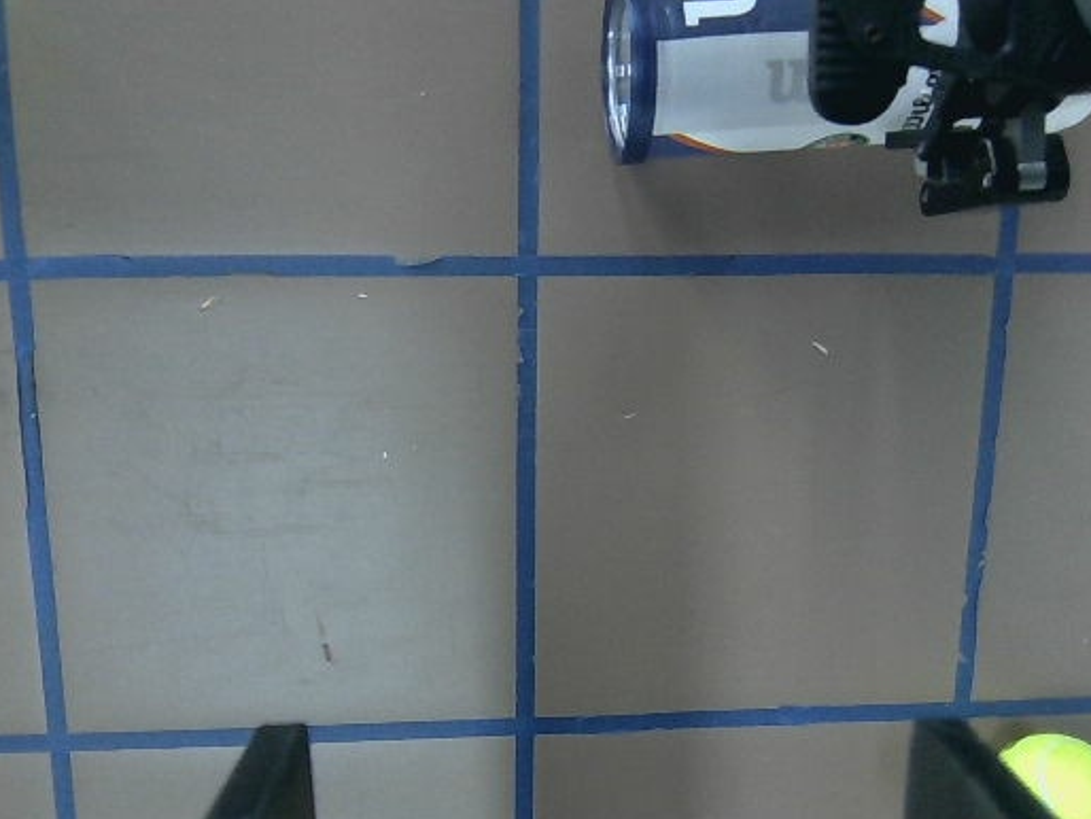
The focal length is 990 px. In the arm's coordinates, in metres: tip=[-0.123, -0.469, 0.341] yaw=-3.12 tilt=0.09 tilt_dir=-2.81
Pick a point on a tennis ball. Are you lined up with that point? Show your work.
Tennis ball: pixel (1068, 773)
Where the gripper would land: (515, 456)
Error right in the picture: about 0.275 m
Error up in the picture: about -0.162 m
Picture right, in the arm's axes = (cos(yaw), sin(yaw)) = (cos(-3.12), sin(-3.12)) = (-1.000, -0.022)
Picture up, in the arm's axes = (-sin(yaw), cos(yaw)) = (0.022, -1.000)
Move = error right * picture right + error up * picture up = 0.275 * (-1.000, -0.022) + (-0.162) * (0.022, -1.000) = (-0.279, 0.156) m
Target = tip + move = (-0.123, -0.469) + (-0.279, 0.156) = (-0.402, -0.313) m
Distance to move = sqrt((-0.279)^2 + 0.156^2) = 0.320 m
Lined up (within 0.02 m)? 0.320 >= 0.02, so no
